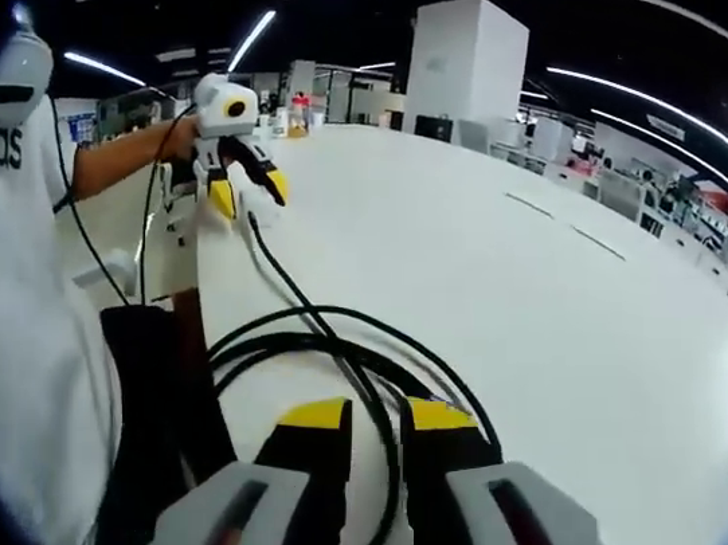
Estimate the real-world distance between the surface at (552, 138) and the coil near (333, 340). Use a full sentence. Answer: The straight-line distance between the surface at (552, 138) and the coil near (333, 340) is 270.8cm.
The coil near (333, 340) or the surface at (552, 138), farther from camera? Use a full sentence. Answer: Comparing the surface at (552, 138) and the coil near (333, 340), the more distant object is the surface at (552, 138).
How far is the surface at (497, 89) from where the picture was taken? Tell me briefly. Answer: The surface at (497, 89) lies at roughly 252.8cm from the camera.
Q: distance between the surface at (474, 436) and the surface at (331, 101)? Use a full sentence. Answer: Between the surface at (474, 436) and the surface at (331, 101), the distance is 727.0cm.
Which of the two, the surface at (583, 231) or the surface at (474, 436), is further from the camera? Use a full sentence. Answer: Seen from the camera, of the surface at (583, 231) and the surface at (474, 436) the further one is the surface at (583, 231).
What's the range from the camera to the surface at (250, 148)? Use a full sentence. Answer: The surface at (250, 148) has a depth from the camera of 32.0cm.
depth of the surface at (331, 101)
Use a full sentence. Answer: Seen from the camera, the surface at (331, 101) lies at a depth of 594.2cm.
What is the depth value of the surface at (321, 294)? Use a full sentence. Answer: The range from the camera to the surface at (321, 294) is 20.8cm.
